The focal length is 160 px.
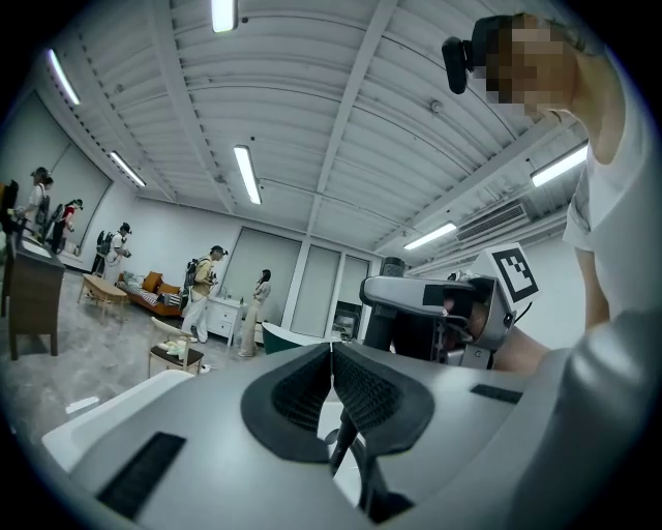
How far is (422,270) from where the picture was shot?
12.559 feet

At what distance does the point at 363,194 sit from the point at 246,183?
5.990 feet

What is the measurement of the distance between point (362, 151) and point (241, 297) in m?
3.585

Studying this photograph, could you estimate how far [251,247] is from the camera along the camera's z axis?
3.542 metres

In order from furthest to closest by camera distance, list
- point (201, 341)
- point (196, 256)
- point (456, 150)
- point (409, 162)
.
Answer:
1. point (196, 256)
2. point (201, 341)
3. point (409, 162)
4. point (456, 150)

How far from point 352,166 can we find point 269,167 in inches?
50.00

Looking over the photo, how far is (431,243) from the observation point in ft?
10.377

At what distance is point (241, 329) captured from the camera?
9.658 ft

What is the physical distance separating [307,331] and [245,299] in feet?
5.228

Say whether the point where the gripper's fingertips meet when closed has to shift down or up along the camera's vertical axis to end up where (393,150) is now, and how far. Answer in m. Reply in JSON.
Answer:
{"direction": "up", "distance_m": 1.415}

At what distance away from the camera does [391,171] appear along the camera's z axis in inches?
71.11

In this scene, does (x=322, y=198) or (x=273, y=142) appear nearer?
(x=273, y=142)

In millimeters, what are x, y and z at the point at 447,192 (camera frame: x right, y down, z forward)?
(1669, -1070, 1809)

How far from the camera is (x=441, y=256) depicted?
3.263m

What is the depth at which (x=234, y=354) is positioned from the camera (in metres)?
2.186

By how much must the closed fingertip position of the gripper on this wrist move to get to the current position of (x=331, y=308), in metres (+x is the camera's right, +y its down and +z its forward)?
(0.012, 0.942, 3.477)

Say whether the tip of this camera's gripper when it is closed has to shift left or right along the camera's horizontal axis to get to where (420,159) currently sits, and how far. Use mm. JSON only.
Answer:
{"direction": "right", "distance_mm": 1074}

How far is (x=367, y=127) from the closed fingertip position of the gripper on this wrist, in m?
1.999

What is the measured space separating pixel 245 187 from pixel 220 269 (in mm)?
1907

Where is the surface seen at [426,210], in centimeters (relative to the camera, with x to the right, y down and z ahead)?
(154.6, -90.3, 221.2)

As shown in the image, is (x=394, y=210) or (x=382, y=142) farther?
(x=394, y=210)

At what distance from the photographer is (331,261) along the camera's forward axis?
388.6 centimetres

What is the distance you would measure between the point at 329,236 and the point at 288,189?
1533 millimetres

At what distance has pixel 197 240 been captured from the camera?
3125mm

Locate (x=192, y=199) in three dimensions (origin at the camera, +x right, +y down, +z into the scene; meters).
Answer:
(-3.555, -1.743, 3.077)

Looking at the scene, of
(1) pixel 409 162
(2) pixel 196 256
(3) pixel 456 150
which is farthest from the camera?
(2) pixel 196 256

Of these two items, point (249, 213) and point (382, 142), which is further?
point (249, 213)
